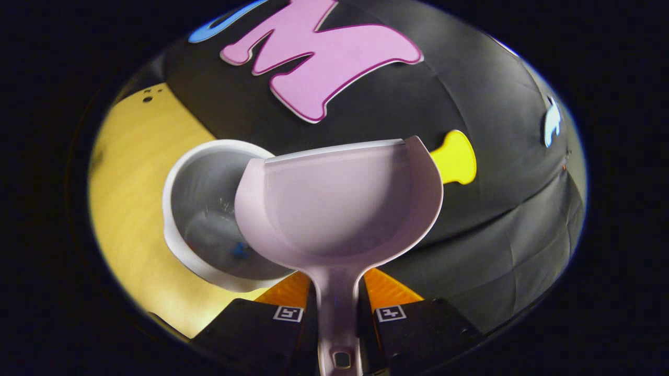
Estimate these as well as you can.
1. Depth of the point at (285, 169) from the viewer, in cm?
I'd estimate 18.4 cm.
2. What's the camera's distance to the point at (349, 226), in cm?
About 16.0 cm from the camera.
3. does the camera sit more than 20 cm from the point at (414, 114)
Yep
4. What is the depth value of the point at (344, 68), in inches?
Roughly 9.2 in.
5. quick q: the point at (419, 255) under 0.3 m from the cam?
Nope
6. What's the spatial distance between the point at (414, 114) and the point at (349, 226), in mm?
Just about 295 mm.
